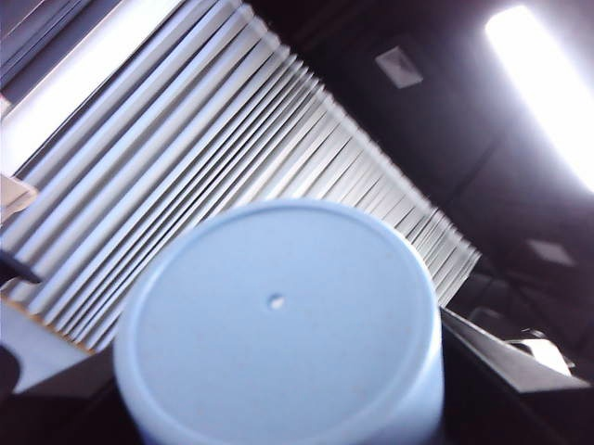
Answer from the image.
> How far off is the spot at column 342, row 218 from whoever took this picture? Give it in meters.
0.101 meters.
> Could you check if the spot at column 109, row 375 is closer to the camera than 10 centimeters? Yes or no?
Yes.
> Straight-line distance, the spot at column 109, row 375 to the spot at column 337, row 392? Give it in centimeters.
4.7 centimeters.
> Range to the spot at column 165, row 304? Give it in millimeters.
91 millimeters.
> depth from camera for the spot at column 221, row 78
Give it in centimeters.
210.3 centimeters.
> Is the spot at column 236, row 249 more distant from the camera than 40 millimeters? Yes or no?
Yes.
